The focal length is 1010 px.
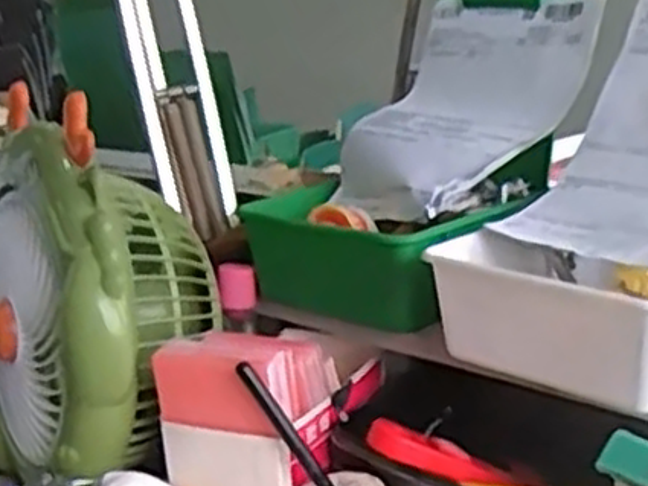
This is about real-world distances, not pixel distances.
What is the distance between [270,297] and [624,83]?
0.269 m

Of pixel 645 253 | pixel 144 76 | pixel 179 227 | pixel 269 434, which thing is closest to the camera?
pixel 645 253

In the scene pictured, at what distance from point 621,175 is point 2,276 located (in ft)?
1.383

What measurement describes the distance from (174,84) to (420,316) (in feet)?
0.917

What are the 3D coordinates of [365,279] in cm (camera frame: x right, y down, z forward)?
(2.5, 2.3, 62.3)

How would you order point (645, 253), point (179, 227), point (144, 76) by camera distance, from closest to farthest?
point (645, 253) < point (179, 227) < point (144, 76)

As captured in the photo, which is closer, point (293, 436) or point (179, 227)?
point (293, 436)

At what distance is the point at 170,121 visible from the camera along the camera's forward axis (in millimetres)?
767

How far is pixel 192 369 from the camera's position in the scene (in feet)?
1.867

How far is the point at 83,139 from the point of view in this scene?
60.6 cm

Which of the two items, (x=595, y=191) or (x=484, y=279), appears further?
(x=595, y=191)

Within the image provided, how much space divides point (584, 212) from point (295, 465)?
225 mm

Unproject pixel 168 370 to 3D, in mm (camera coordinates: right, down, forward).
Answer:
(-90, 74, 577)

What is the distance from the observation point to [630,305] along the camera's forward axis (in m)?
0.464

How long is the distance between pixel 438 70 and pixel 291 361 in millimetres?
286

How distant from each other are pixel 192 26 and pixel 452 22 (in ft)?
0.646

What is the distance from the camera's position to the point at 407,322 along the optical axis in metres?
0.619

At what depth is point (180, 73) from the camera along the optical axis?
0.777 m

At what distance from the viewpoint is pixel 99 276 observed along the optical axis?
1.901 ft

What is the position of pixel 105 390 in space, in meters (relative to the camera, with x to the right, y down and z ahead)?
(-0.129, 0.088, 0.591)

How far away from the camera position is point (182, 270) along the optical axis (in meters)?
0.656

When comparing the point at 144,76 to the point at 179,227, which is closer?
the point at 179,227

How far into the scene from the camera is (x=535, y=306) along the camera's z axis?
0.513 m
